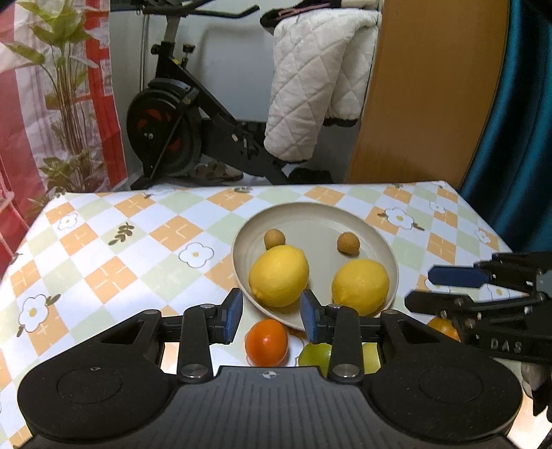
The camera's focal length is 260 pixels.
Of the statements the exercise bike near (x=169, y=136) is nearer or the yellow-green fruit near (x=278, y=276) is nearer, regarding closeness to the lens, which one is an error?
the exercise bike is nearer

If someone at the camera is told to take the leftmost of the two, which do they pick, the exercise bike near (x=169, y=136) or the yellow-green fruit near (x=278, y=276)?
the exercise bike

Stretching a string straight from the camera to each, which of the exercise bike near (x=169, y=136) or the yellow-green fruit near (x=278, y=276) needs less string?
the yellow-green fruit

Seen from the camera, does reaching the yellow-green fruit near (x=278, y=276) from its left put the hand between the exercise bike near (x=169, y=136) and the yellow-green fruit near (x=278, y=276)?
yes

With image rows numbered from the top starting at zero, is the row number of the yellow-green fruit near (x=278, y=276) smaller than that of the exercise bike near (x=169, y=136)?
no

